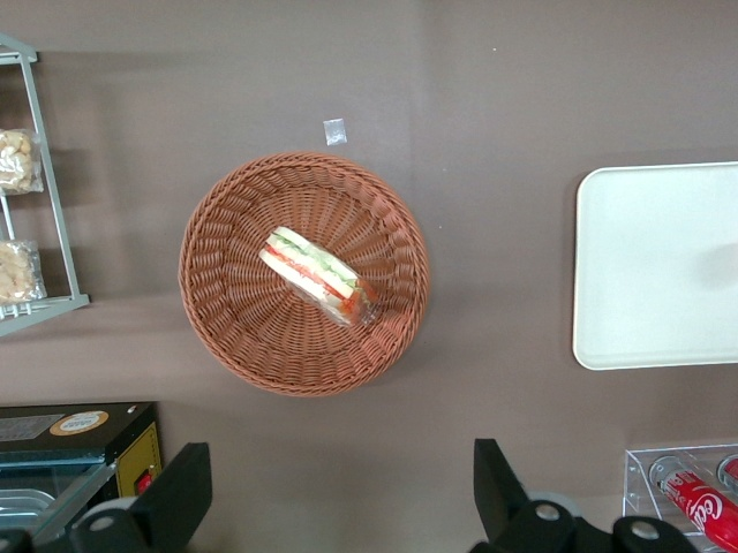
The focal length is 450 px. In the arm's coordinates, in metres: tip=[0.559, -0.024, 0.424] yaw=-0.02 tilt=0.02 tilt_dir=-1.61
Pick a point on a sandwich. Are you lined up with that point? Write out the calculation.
Sandwich: pixel (317, 274)
Spot straight below the gripper: (359, 277)
Gap right in the image ≈ -0.045 m
Gap up in the image ≈ 0.002 m
Image right, in the arm's axes = (cos(yaw), sin(yaw)) = (cos(-0.02), sin(-0.02)) = (1.000, -0.020)
Image up, in the arm's axes = (-sin(yaw), cos(yaw)) = (0.020, 1.000)
Move = gap right × image right + gap up × image up = -0.045 × (1.000, -0.020) + 0.002 × (0.020, 1.000) = (-0.045, 0.003) m
Target = tip + move = (0.559, -0.024) + (-0.045, 0.003) = (0.514, -0.021) m
Distance to move = √((-0.045)² + 0.003²) = 0.045 m
Lined up (within 0.02 m)? 0.045 ≥ 0.02, so no
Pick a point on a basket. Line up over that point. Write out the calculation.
Basket: pixel (231, 335)
Spot straight below the gripper: (359, 277)
Gap right in the image ≈ -0.165 m
Gap up in the image ≈ -0.087 m
Image right, in the arm's axes = (cos(yaw), sin(yaw)) = (cos(-0.02), sin(-0.02)) = (1.000, -0.020)
Image up, in the arm's axes = (-sin(yaw), cos(yaw)) = (0.020, 1.000)
Move = gap right × image right + gap up × image up = -0.165 × (1.000, -0.020) + (-0.087) × (0.020, 1.000) = (-0.167, -0.084) m
Target = tip + move = (0.559, -0.024) + (-0.167, -0.084) = (0.392, -0.108) m
Distance to move = √((-0.167)² + (-0.084)²) = 0.187 m
Lined up before the move (within 0.02 m)? 0.187 ≥ 0.02, so no
